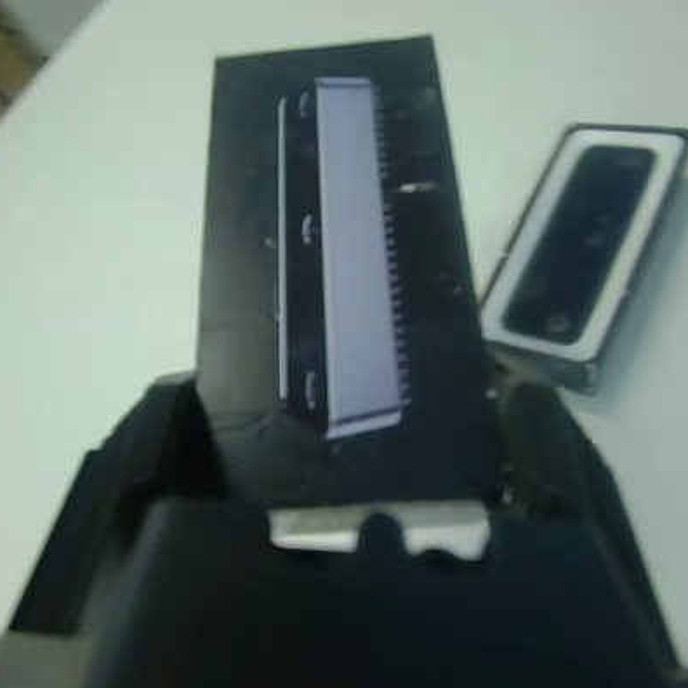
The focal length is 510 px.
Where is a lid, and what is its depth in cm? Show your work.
Pixel: (337, 294)
Edge pixels: (200, 296), (468, 268)
Size in the image = √((468 − 200)² + (296 − 268)²) = 269 px
True size ≈ 5.4 cm
Distance from the camera = focal length × true size / size in the image = 510 × 5.4 / 269 = 10.2 cm
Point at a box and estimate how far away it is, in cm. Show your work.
Pixel: (586, 242)
Edge pixels: (523, 213), (646, 267)
Size in the image = √((646 − 523)² + (267 − 213)²) = 134 px
True size ≈ 4.9 cm
Distance from the camera = focal length × true size / size in the image = 510 × 4.9 / 134 = 18.6 cm
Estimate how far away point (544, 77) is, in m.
0.258
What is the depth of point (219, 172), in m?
0.115
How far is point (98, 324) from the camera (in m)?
0.322
